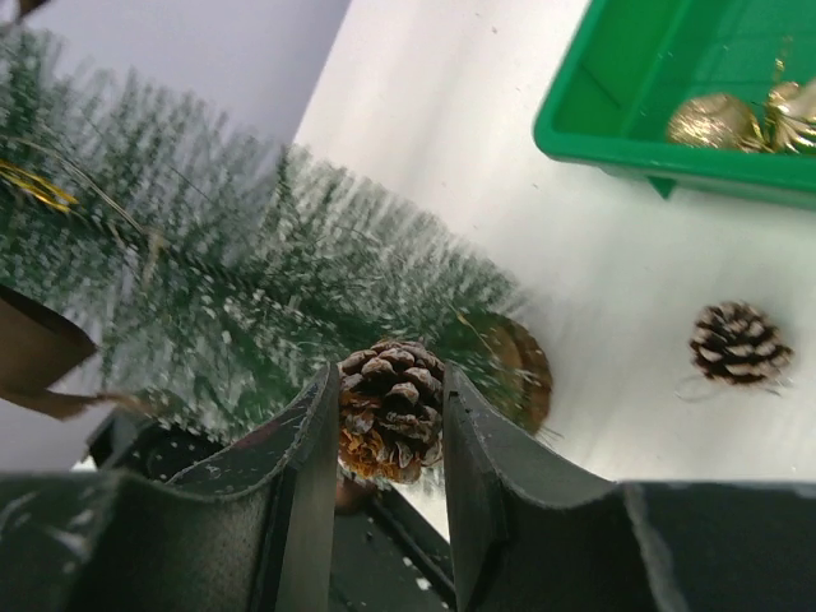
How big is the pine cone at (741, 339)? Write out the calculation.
Actual span ≈ 3.4 cm
Opposite edges: (741, 302), (741, 384)
Span in pixels = 384 - 302 = 82 px
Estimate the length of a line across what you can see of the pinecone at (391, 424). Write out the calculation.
Actual span ≈ 4.0 cm
Opposite edges: (391, 341), (391, 478)
Span in pixels = 478 - 341 = 137 px
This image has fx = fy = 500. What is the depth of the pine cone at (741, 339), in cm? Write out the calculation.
Distance from the camera = focal length × actual span / span in pixels = 500 × 3.4 / 82 = 20.7 cm
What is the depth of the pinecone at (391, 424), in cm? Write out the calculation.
Distance from the camera = focal length × actual span / span in pixels = 500 × 4.0 / 137 = 14.6 cm
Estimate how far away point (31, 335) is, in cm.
12.9
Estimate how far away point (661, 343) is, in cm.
25.5
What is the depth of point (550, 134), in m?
0.262
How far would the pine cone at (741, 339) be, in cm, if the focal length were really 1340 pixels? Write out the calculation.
Distance from the camera = focal length × actual span / span in pixels = 1340 × 3.4 / 82 = 55.6 cm
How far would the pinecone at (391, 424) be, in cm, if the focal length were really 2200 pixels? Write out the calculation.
Distance from the camera = focal length × actual span / span in pixels = 2200 × 4.0 / 137 = 64.2 cm
